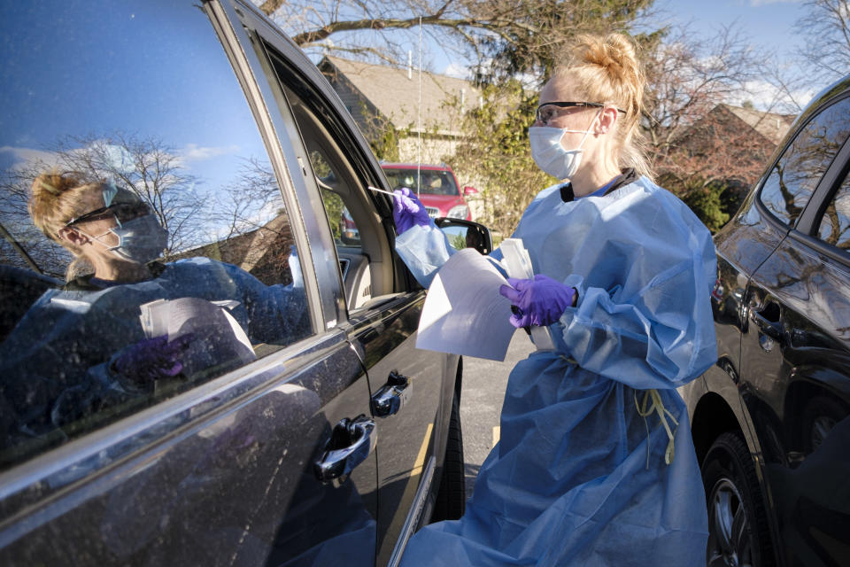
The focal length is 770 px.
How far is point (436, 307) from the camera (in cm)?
117.5
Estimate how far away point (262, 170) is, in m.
1.078
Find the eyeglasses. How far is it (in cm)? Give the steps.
Pixel: (556, 107)
Opposite edges: (534, 113), (625, 111)
Size in the image = √((625 - 534)² + (113 - 111)²) = 91 px
Physical size ≈ 17.0 cm
Depth = focal length × physical size / size in the image = 770 × 17.0 / 91 = 143.8 cm
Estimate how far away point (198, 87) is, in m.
0.994
